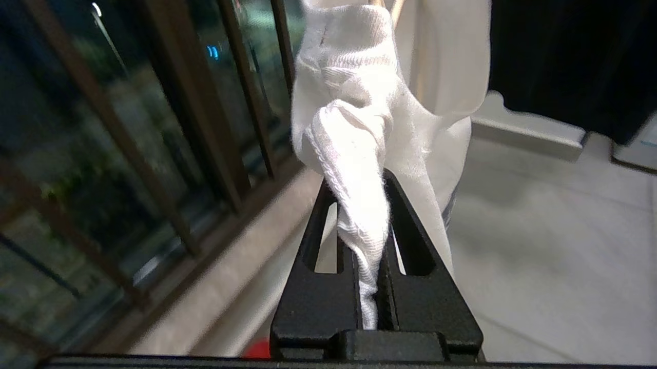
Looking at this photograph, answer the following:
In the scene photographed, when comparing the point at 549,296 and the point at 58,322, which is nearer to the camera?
the point at 58,322

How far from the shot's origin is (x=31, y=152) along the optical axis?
0.411 meters

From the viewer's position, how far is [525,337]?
2.744ft

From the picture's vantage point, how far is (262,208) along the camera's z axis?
0.794 m

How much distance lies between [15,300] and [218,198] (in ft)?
1.244

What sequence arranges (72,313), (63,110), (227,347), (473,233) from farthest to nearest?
(473,233), (227,347), (72,313), (63,110)

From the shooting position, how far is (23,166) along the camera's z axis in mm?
407

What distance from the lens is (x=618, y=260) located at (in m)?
0.963

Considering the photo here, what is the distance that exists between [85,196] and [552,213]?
1.255 metres

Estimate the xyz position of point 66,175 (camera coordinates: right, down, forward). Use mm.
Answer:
(-363, -21, 456)

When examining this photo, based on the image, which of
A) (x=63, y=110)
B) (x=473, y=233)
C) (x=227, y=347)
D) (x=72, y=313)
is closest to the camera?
(x=63, y=110)

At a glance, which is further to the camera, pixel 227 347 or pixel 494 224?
pixel 494 224

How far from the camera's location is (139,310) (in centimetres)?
60.4

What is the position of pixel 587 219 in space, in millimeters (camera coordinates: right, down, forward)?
(837, 93, 1069)

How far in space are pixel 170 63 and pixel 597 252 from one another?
1.211m

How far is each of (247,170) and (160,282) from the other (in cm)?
30.7

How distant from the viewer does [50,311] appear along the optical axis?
0.501 m

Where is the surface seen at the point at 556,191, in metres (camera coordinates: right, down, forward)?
(0.794, 0.004, 1.157)

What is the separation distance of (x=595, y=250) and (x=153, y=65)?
4.034ft

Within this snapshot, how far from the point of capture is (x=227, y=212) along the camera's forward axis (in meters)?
0.755

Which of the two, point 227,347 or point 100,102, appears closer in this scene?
point 100,102

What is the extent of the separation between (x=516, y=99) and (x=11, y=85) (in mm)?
758

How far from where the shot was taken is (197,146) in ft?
2.132
